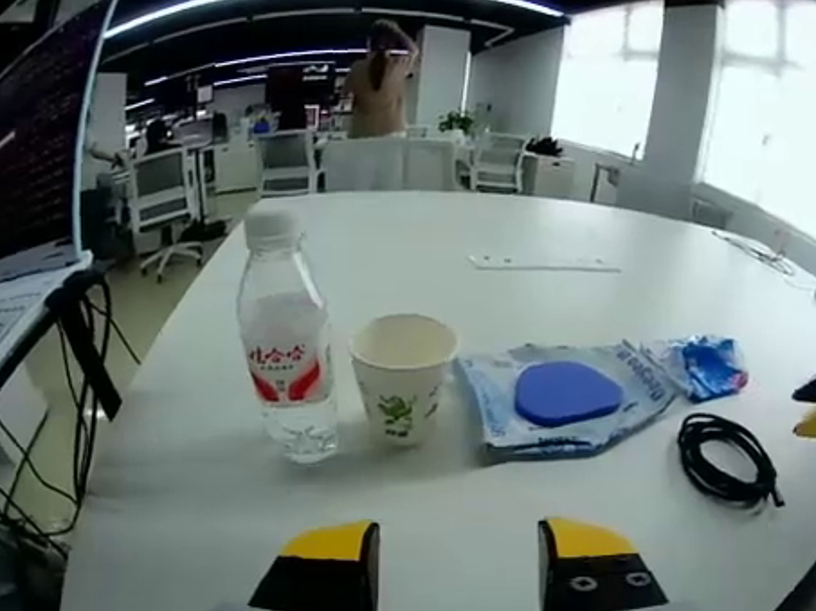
Can the hand, opened 4 cm, get around the paper cup seen at (402,375)? Reply YES or NO.

NO.

How far is the broad white round table seen at (467,523) from me, looking through this camera in cm? Roughly is fine. Digits only.

23

Length of the straight line joining the paper cup seen at (402,375) and the blue wipes pack seen at (699,363) in cm? Roughly is fine. Digits only.

36

How far is the blue wipes pack seen at (699,363) from where the picture was taken in cm? Roughly is fine. Digits only.

39

The length of the paper cup seen at (402,375) is what in cm? Roughly is fine. Digits only.

9

